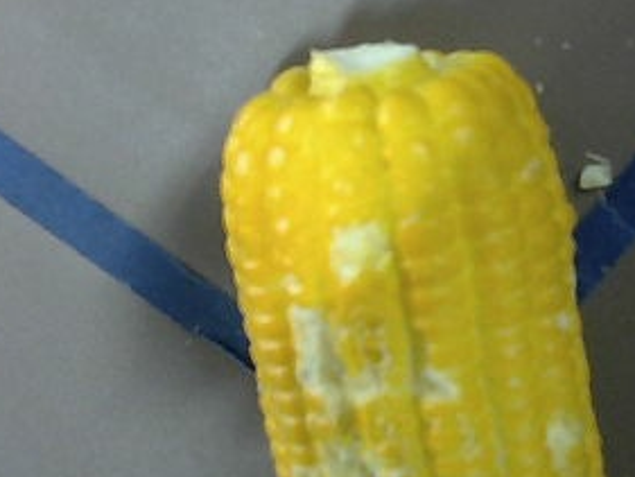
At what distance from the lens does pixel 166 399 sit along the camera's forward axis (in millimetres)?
200

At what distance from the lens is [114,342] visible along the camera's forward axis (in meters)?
0.198

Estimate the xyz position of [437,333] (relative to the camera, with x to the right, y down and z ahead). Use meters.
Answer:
(0.016, 0.013, 0.143)

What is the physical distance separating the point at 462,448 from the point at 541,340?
0.74 inches

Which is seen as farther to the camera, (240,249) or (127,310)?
(127,310)

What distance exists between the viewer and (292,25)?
0.178m

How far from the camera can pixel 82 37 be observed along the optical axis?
182mm

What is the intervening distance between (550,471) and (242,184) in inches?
2.38

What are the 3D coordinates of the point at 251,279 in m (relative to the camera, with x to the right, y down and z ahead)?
(-0.009, 0.006, 0.151)

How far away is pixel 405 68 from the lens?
0.147 metres

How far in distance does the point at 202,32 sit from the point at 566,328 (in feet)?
0.260

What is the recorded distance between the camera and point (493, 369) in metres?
0.145

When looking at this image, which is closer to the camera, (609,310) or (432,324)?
(432,324)

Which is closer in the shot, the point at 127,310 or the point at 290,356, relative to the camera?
the point at 290,356

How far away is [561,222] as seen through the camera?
0.494ft

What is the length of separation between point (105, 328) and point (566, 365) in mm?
87

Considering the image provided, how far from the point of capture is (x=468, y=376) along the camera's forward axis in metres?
0.144

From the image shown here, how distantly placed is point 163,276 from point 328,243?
0.198 ft

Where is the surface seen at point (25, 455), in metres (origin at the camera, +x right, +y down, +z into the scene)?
(-0.054, 0.040, 0.206)

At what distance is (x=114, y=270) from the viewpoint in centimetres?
19.4

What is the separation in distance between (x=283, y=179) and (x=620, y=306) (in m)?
0.077
